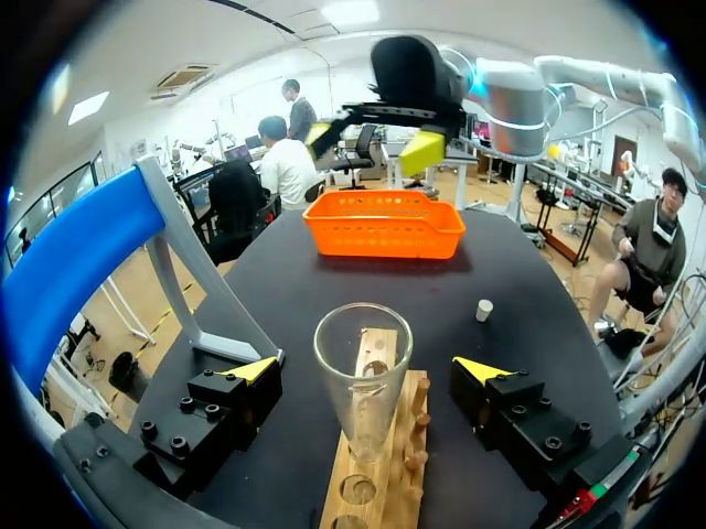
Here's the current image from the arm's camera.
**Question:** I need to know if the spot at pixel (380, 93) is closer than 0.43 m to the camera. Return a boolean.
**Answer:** true

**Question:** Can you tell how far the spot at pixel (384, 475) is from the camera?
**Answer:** 0.152 m

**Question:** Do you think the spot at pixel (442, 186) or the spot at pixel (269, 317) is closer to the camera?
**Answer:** the spot at pixel (269, 317)

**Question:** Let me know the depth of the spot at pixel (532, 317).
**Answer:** 0.295 m

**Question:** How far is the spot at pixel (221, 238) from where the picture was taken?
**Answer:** 1.118 m

